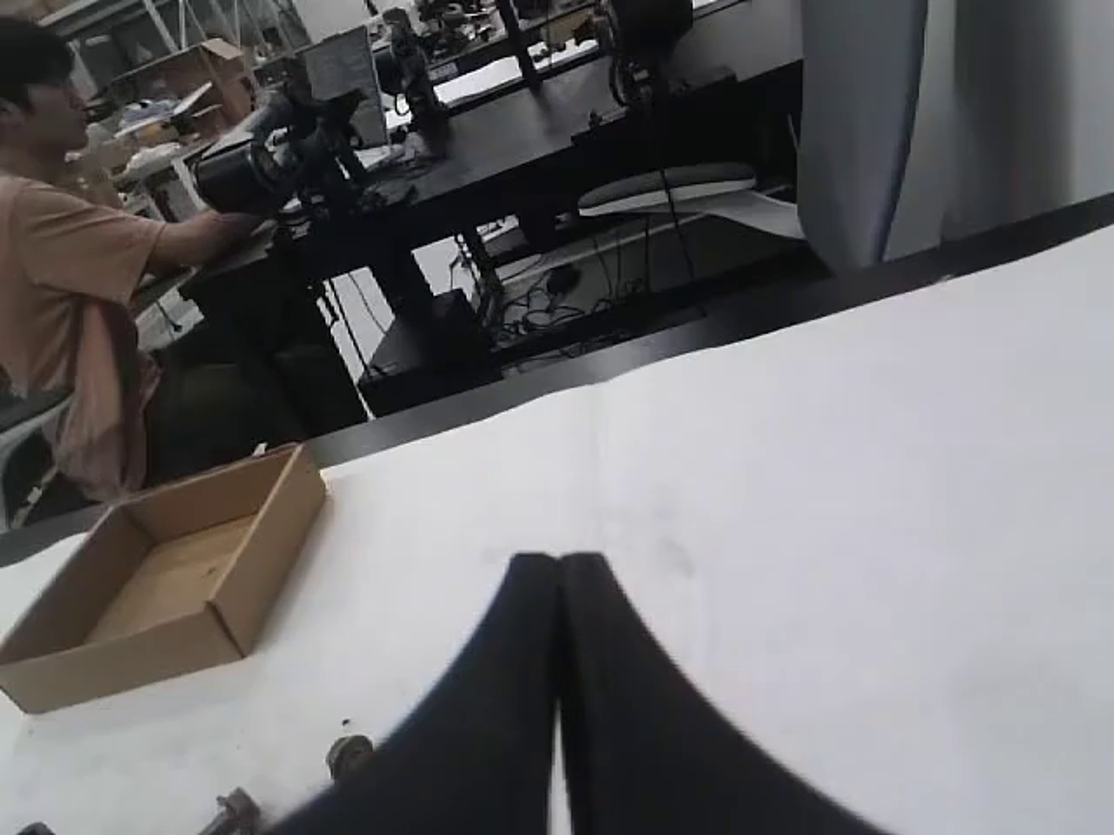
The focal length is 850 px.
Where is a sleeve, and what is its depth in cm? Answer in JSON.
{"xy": [82, 247], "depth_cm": 136.3}
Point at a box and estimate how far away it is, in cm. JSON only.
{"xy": [167, 590], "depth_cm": 54.6}
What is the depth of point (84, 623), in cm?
54.0
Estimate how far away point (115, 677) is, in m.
0.464
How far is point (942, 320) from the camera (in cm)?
48.9
